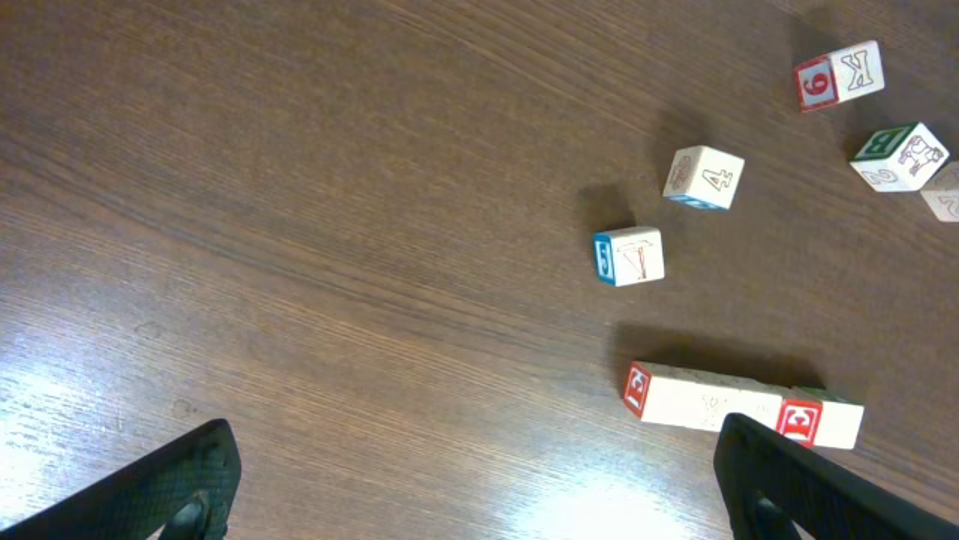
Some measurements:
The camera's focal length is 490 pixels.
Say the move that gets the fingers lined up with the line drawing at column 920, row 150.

27 centimetres to the right; 1 centimetre up

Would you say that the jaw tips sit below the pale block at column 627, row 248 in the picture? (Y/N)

Y

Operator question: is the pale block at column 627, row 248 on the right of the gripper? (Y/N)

Y

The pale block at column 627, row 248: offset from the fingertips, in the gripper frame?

8 centimetres to the right, 4 centimetres down, 19 centimetres forward

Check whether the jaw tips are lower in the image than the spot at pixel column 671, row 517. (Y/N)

N

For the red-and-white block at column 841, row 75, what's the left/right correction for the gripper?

21 centimetres to the right

